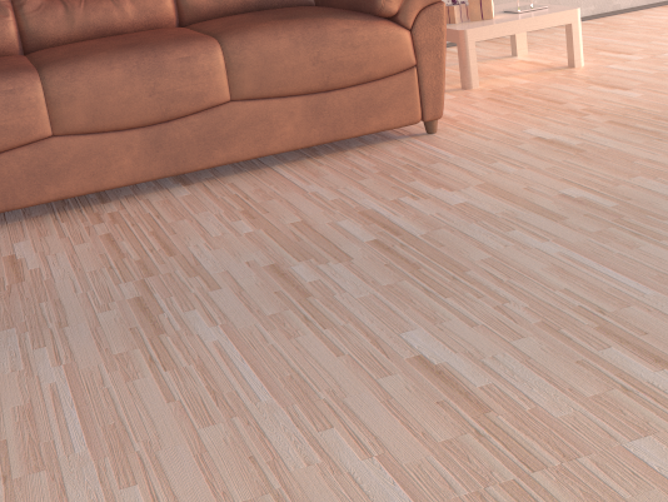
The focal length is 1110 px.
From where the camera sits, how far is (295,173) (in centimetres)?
352

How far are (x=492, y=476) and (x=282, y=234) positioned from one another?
1385mm

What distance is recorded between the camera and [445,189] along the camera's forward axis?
310cm

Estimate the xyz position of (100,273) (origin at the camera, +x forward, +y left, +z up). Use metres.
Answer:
(2.81, 0.59, -0.06)

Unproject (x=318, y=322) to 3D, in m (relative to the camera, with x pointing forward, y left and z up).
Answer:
(2.29, 0.03, -0.15)

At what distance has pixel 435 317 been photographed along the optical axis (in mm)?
2227

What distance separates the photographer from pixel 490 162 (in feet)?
10.9

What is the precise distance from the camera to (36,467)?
6.06 ft

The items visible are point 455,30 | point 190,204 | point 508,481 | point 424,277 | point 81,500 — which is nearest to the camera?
point 508,481

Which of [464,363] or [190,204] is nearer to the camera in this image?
[464,363]

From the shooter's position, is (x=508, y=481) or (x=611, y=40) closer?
(x=508, y=481)

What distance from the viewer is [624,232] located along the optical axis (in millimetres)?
2556

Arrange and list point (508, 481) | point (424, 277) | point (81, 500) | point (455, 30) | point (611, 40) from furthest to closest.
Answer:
point (611, 40) > point (455, 30) > point (424, 277) > point (81, 500) > point (508, 481)

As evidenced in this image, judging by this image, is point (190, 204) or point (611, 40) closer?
point (190, 204)

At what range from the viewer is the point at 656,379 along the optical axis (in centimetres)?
184

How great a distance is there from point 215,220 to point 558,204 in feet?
3.13

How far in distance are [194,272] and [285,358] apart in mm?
648

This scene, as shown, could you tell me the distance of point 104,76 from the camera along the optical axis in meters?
3.33

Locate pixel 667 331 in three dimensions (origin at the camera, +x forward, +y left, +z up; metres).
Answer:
(2.02, -0.60, -0.14)

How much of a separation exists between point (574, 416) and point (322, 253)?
1069 millimetres

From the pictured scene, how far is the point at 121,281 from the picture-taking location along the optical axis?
2725 mm

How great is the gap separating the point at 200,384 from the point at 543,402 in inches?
25.3

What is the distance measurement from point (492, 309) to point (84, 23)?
2.20m
